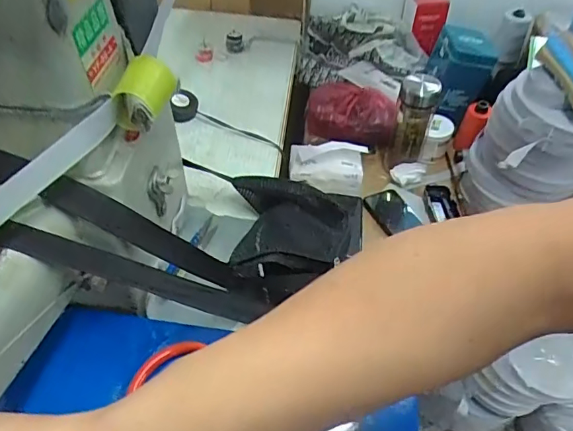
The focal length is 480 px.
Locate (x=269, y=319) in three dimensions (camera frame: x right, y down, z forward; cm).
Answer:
(-0.9, 5.5, 25.5)

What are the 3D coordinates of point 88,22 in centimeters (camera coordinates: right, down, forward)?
(-14.5, -14.1, 35.8)

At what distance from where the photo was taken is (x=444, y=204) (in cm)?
101.7

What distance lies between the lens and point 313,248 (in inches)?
21.77

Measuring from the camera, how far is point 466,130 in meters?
1.133

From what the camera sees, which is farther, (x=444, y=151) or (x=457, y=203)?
(x=444, y=151)

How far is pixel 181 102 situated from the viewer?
28.49 inches

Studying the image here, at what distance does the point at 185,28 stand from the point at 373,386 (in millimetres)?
777

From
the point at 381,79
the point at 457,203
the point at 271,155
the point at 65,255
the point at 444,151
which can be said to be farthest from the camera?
the point at 381,79

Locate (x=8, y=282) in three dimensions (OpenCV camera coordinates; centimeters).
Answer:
(-18.9, 4.6, 33.1)

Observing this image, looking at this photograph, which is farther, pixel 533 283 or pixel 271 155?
pixel 271 155

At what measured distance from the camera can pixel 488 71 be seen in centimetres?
128.7

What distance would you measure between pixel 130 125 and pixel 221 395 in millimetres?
256

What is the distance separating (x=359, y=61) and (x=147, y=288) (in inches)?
43.11

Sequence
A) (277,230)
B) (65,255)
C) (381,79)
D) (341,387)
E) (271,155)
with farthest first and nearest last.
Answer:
(381,79) → (271,155) → (277,230) → (65,255) → (341,387)

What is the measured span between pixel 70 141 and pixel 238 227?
27.6cm

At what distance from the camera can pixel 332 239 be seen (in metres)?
0.554

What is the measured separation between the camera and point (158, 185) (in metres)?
0.462

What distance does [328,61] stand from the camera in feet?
4.171

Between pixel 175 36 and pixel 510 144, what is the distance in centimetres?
65.2

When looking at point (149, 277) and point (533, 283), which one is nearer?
point (533, 283)

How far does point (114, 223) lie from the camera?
0.395 metres

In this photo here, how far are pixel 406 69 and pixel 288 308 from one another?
1201mm
